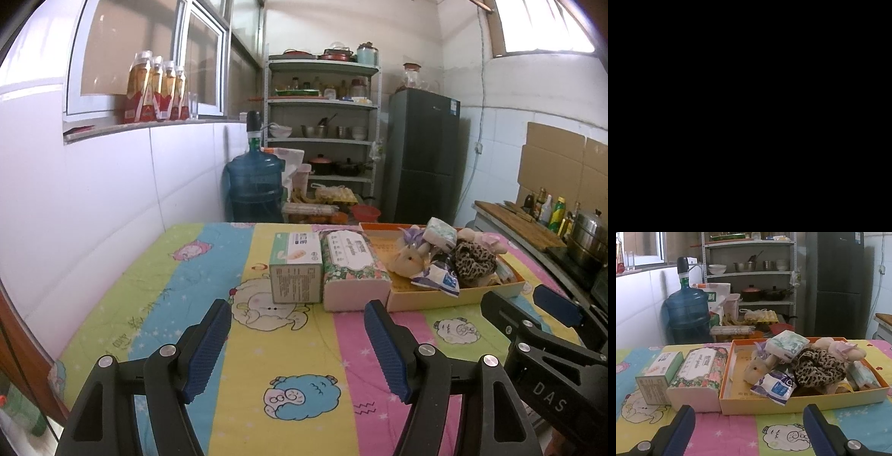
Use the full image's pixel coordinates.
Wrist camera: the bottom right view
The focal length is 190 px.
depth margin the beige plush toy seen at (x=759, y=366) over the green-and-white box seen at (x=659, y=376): 2 inches
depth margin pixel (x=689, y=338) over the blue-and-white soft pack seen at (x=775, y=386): 33 inches
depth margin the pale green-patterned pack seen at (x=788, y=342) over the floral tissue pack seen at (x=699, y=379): 2 inches
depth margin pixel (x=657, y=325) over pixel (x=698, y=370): 26 inches
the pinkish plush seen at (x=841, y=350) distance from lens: 12 inches
